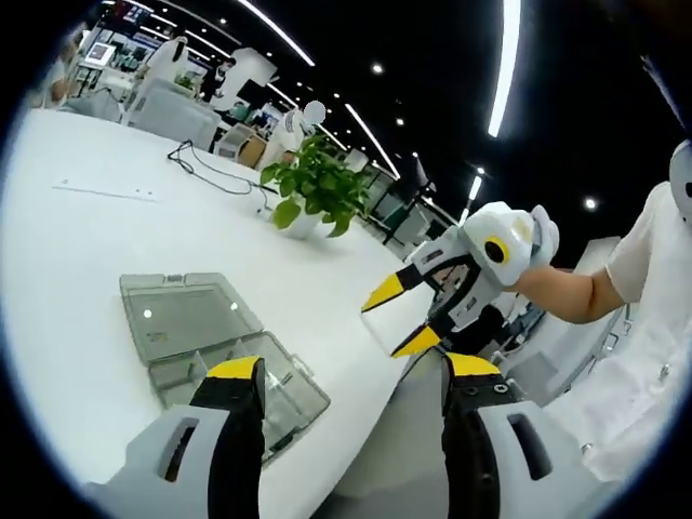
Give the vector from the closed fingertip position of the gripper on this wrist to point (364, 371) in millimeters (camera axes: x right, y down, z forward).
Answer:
(22, 149, 267)

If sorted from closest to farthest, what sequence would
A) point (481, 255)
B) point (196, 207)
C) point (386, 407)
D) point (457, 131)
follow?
point (481, 255) < point (386, 407) < point (196, 207) < point (457, 131)

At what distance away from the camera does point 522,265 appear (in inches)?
6.19

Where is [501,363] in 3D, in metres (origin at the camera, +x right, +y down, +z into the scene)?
(1.563, 1.100, 1.810)

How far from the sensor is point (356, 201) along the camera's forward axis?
0.684m

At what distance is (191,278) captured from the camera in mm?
250

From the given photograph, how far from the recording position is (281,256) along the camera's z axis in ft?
1.808

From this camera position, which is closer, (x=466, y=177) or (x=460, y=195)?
(x=466, y=177)

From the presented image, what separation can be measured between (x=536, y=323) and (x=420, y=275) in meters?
2.902

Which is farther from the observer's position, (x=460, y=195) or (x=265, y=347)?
(x=460, y=195)

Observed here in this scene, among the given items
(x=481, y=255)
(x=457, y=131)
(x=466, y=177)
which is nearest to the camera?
(x=481, y=255)

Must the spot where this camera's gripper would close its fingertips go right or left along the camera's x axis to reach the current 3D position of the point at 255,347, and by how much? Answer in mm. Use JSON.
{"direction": "left", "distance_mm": 121}

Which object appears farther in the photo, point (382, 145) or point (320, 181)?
point (382, 145)

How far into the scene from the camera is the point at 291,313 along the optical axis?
0.395 meters

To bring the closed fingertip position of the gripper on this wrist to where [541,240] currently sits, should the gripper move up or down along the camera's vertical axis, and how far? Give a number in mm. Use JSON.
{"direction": "up", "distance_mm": 74}

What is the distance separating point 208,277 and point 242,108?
385.7 centimetres

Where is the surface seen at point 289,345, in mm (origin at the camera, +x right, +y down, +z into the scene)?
(-94, 133, 321)

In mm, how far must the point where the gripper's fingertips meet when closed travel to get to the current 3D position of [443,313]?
127

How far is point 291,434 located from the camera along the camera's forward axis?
0.513 ft

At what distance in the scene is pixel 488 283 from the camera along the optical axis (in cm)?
20.6

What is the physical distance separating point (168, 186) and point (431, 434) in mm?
729

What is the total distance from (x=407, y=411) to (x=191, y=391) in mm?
313

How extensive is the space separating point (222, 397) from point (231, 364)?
0.089ft

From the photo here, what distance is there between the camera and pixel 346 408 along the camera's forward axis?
0.279 m

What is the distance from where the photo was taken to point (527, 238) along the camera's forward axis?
0.152 m

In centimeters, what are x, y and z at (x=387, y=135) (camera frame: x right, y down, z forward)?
(85.0, -285.7, 472.5)

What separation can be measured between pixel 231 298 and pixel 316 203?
43.5cm
